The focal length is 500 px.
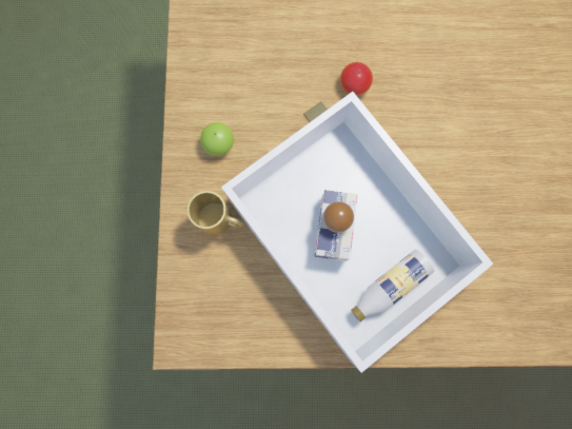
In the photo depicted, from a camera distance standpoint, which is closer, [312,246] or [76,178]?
[312,246]

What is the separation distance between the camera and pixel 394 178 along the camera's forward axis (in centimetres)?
99.5

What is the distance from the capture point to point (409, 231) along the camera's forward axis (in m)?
1.004

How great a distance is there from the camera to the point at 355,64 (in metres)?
0.998

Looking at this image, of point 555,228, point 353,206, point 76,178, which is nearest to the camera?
point 353,206

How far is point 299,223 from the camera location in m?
1.004

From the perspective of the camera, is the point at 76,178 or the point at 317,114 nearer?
the point at 317,114

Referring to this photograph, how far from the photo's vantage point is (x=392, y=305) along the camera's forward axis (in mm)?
942

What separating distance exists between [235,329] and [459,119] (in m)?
0.630

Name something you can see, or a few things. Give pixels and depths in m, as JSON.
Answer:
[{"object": "mug", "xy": [211, 213], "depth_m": 1.004}, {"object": "bottle", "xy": [394, 285], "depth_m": 0.932}, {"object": "ball", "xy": [338, 216], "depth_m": 0.879}, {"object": "box", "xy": [334, 239], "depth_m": 0.930}]

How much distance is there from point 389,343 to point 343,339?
0.078m

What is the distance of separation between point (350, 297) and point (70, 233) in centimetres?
116.6

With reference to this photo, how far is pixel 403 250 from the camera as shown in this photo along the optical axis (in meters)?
0.999

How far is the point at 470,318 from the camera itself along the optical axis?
0.983 meters

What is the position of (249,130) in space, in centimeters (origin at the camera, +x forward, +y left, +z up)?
(103.5, 7.6, 17.4)

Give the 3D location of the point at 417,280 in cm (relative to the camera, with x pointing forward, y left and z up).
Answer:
(94.0, -24.8, -12.5)

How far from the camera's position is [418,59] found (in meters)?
1.063

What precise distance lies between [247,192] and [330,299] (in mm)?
269
